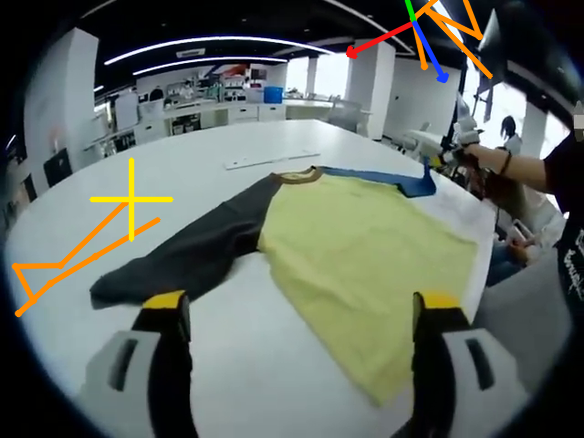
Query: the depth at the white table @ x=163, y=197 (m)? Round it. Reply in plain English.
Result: The depth of the white table @ x=163, y=197 is 0.3m.
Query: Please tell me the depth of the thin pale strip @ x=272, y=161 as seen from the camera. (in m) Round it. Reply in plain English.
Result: The thin pale strip @ x=272, y=161 has a depth from the camera of 0.5m.
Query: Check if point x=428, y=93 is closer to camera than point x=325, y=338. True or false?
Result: false
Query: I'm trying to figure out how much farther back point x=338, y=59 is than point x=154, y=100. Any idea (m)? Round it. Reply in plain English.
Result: Relative to the camera, point x=338, y=59 is deeper than point x=154, y=100 by 2.5m.
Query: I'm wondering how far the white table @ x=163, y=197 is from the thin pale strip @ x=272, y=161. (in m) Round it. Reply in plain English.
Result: Taking depth into account, the thin pale strip @ x=272, y=161 and the white table @ x=163, y=197 are 0.3m apart.
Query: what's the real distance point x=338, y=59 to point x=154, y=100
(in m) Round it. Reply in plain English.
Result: distance from point x=338, y=59 to point x=154, y=100 is roughly 4.7m
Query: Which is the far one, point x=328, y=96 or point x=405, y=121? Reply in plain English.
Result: Of point x=328, y=96 and point x=405, y=121, the more distant from the viewpoint is point x=328, y=96.
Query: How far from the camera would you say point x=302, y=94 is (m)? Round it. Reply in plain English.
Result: As far as I can tell, point x=302, y=94 is 4.5m from the camera.
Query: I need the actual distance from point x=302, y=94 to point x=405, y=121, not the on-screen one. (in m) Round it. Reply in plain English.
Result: Going straight from point x=302, y=94 to point x=405, y=121 covers 2.8m.
